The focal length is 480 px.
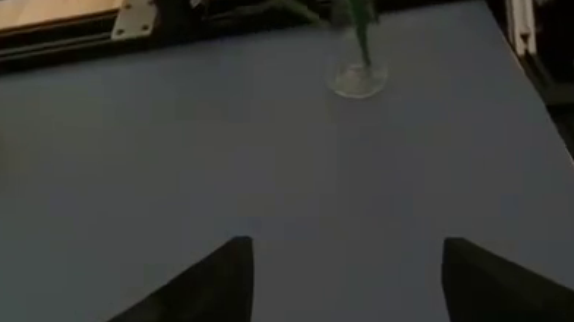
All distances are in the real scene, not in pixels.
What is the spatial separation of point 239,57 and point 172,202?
0.201 m

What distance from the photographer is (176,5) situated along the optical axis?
555 mm

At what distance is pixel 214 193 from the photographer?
427mm

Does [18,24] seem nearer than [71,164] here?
No

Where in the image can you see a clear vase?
(352, 47)

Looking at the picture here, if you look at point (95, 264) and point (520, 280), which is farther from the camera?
point (95, 264)

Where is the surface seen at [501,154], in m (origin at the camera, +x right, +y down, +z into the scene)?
(0.186, -0.006, 0.402)

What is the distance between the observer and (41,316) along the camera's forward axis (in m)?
0.378

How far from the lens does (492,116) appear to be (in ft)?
1.412

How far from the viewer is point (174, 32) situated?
1.884ft

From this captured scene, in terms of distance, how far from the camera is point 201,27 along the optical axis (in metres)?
0.573

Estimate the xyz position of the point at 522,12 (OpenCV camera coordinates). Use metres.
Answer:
(0.245, -0.154, 0.485)

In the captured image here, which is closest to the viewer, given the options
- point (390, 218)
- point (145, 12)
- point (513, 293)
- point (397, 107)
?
point (513, 293)

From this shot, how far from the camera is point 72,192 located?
1.505 ft

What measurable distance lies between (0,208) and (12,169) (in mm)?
50

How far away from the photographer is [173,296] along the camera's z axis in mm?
74

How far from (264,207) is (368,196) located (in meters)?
0.089

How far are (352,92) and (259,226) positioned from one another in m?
0.172
